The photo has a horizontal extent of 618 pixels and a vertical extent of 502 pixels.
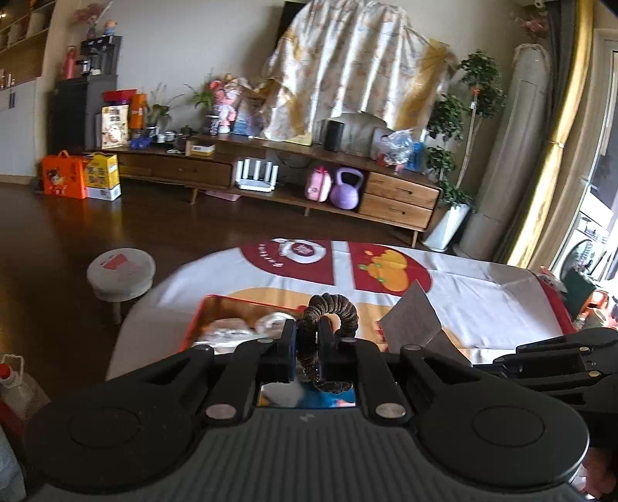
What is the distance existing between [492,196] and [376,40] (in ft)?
4.423

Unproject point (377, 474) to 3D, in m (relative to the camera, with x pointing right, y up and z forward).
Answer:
(0.012, -0.037, 0.038)

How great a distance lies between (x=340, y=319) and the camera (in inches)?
6.38

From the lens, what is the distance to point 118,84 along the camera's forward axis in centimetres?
163.8

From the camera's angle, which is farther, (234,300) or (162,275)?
(162,275)

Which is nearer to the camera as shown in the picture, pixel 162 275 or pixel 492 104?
pixel 162 275

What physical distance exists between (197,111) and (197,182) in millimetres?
565

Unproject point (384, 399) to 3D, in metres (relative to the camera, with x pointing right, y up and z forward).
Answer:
(0.019, -0.035, 0.063)

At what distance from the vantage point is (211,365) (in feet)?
0.297

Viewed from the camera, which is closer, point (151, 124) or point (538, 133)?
point (538, 133)

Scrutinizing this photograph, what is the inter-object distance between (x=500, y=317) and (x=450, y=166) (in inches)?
60.22

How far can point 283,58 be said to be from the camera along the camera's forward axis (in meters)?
1.489

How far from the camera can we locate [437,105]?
5.255 ft

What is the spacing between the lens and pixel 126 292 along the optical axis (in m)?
0.839

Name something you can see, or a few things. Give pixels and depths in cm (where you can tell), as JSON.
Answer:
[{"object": "red box", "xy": [201, 316], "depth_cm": 36.0}, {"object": "hair scrunchie", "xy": [331, 316]}]

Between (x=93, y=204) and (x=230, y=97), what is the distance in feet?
3.978

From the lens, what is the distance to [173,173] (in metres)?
1.722

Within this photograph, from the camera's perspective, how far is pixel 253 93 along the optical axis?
5.547 feet
